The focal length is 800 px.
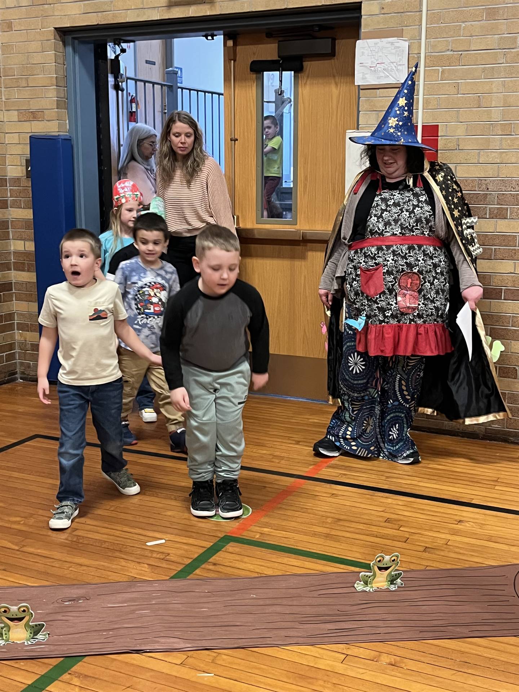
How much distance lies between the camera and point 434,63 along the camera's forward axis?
3.81 metres

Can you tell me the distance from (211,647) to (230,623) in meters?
0.11

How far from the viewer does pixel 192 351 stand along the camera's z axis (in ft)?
9.51

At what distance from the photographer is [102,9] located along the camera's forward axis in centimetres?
463

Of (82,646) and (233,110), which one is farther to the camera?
(233,110)

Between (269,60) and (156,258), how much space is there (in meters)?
1.63

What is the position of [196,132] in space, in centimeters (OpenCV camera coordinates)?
(-33, -111, 414)

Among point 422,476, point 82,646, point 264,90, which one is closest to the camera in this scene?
point 82,646

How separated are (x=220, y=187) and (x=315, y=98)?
2.58 feet

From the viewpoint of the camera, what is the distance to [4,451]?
3.78 m

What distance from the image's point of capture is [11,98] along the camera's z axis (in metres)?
4.97

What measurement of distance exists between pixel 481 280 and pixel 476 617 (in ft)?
6.56

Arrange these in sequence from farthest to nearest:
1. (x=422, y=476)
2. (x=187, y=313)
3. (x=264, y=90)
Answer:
(x=264, y=90)
(x=422, y=476)
(x=187, y=313)

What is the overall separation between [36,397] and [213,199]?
64.5 inches

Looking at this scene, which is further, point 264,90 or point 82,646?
point 264,90

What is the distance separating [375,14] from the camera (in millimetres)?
3932

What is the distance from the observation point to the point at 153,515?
10.0ft

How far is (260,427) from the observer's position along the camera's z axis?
4.17 metres

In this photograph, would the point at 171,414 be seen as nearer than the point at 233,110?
Yes

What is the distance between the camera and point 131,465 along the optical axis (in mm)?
3609

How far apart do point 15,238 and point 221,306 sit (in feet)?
8.87

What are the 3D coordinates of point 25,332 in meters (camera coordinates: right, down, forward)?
(-1.53, -0.09, 5.18)

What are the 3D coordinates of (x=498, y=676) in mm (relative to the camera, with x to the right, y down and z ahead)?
(613, 846, 2037)
